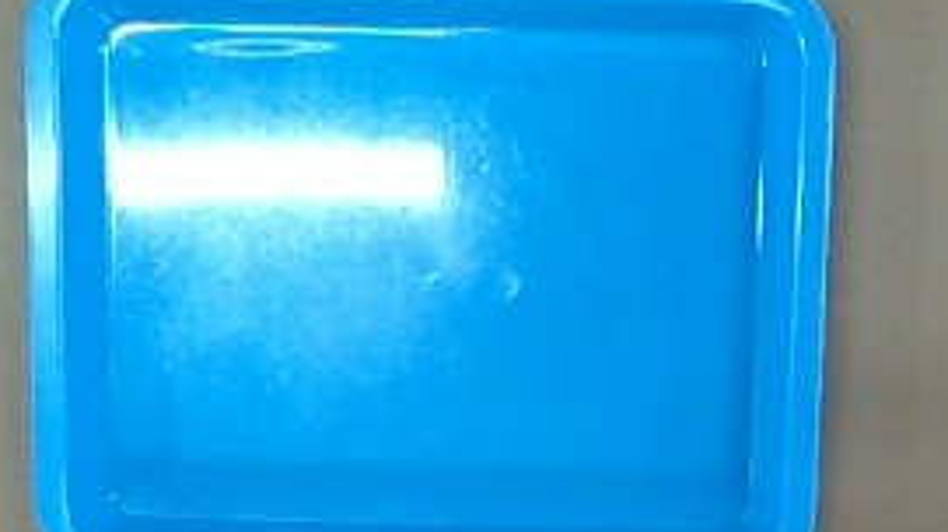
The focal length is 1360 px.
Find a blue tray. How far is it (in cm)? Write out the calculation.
Position in the image: (428, 260)
Endpoints: (31, 265), (822, 283)
Apparent size = sqrt((822 - 31)^2 + (283 - 265)^2) = 791 px
Physical size ≈ 33.4 cm
Depth = focal length * physical size / apparent size = 1360 * 33.4 / 791 = 57.4 cm
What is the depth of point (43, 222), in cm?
56.9
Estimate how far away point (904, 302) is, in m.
0.601
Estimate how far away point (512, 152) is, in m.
0.590
